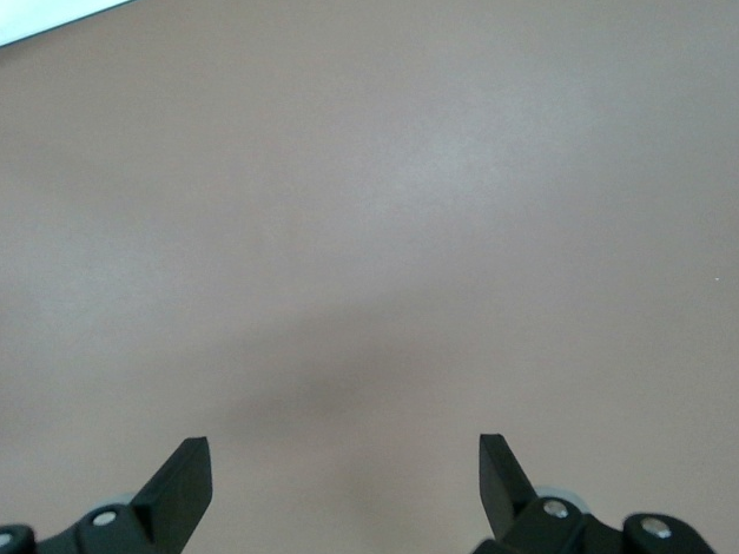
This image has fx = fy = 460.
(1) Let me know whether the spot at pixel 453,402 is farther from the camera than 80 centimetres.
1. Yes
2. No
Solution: 2.
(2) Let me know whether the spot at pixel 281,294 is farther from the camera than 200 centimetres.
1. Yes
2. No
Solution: 2.
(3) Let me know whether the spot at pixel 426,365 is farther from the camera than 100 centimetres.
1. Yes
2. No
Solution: 2.
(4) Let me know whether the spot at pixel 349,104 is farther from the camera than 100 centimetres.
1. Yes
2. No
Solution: 2.
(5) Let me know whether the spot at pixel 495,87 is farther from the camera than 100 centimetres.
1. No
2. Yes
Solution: 1.
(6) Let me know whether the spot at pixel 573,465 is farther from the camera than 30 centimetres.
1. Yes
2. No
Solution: 1.
